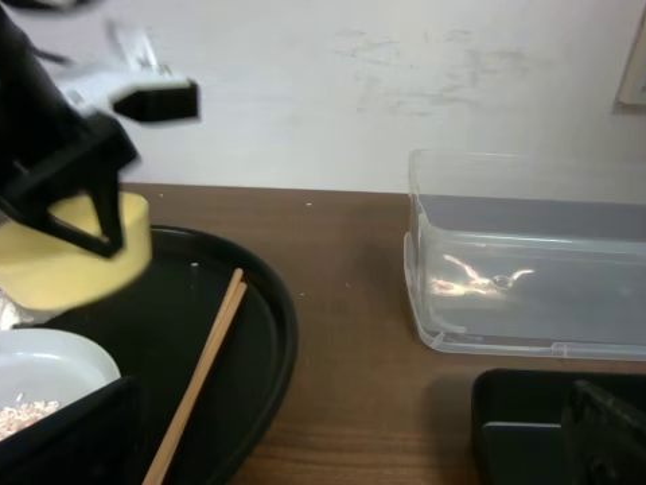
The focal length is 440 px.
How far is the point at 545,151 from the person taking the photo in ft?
1.869

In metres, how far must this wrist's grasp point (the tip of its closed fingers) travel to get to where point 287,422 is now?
0.212

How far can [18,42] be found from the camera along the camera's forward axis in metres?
0.211

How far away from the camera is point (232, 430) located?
0.279m

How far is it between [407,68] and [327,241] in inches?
9.48

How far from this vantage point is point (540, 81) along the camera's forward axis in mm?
528

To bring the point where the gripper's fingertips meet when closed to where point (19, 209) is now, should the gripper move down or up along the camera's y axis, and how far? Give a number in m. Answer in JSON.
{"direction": "up", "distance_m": 0.050}

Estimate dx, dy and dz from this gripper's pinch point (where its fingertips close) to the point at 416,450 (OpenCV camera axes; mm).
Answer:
(52, 94, 172)

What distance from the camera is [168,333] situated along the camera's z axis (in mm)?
360

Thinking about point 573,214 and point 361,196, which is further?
point 361,196

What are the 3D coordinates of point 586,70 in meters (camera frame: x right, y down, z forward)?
(0.327, -0.213, 0.516)

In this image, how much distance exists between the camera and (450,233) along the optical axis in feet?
0.958

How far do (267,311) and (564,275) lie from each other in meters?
0.236

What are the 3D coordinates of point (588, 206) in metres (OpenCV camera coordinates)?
(0.297, -0.040, 0.466)

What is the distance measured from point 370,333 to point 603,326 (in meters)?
0.184

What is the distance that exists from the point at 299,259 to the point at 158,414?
21.5cm

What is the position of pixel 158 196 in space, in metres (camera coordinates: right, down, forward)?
(-0.220, -0.062, 0.602)

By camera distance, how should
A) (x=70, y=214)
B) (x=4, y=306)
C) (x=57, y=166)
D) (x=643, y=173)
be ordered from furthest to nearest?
(x=643, y=173), (x=4, y=306), (x=70, y=214), (x=57, y=166)

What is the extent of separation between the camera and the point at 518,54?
516mm

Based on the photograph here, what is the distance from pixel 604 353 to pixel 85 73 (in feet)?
1.339

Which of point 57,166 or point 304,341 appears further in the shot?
point 304,341

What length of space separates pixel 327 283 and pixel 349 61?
28.8 cm

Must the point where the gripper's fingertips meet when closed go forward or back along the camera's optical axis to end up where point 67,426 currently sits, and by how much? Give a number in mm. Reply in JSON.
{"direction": "back", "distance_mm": 21}

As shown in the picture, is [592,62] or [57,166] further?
[592,62]

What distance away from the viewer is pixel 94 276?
1.022 ft

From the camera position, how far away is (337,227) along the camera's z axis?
529mm

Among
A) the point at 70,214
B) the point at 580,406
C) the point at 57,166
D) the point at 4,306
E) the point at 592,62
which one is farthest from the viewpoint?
the point at 592,62
